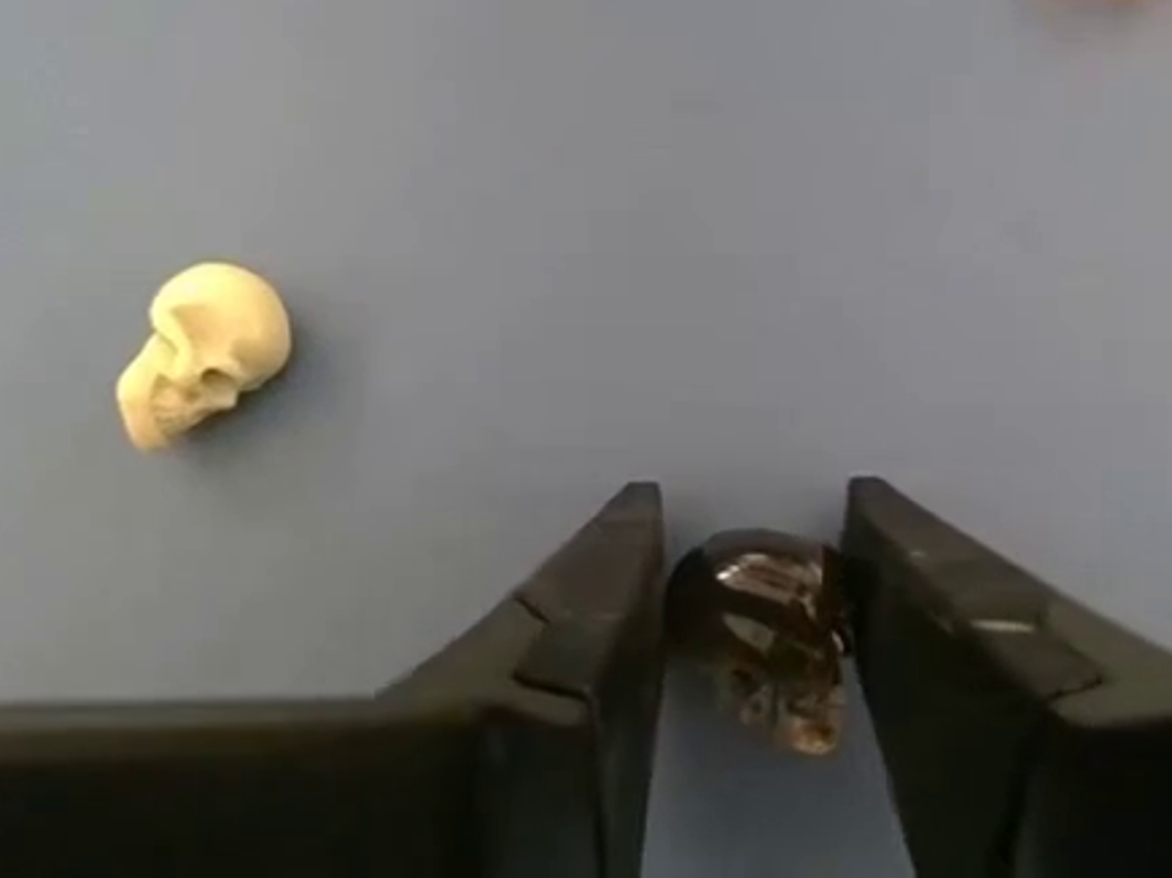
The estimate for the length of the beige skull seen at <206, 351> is 0.022 m.
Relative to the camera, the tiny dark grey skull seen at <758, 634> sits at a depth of 0.097 m.
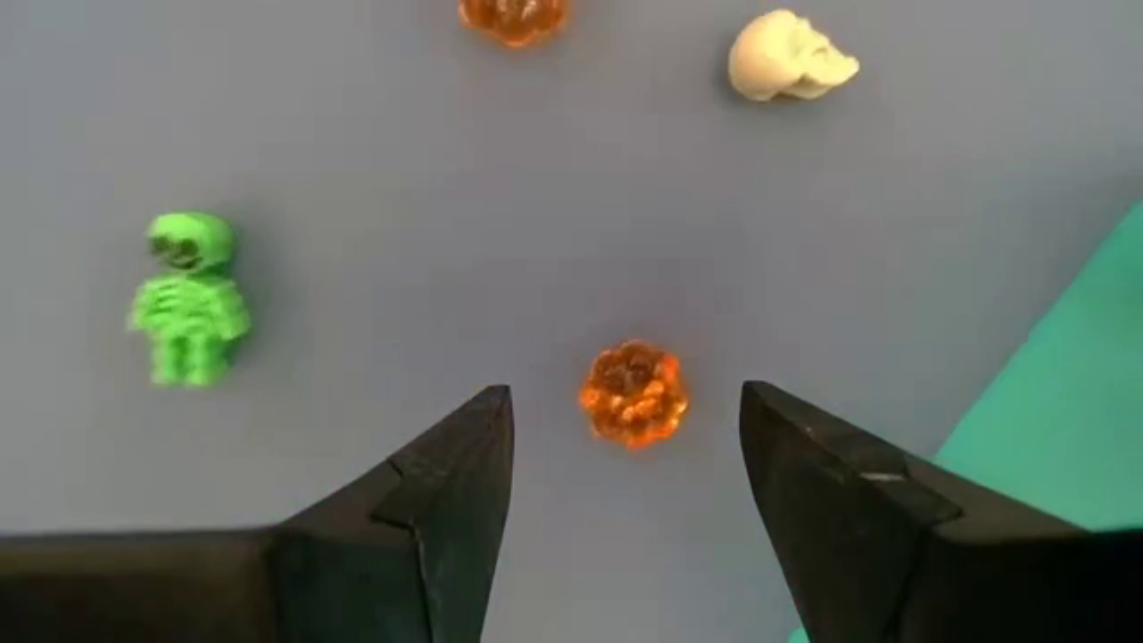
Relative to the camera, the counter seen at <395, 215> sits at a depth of 0.121 m.
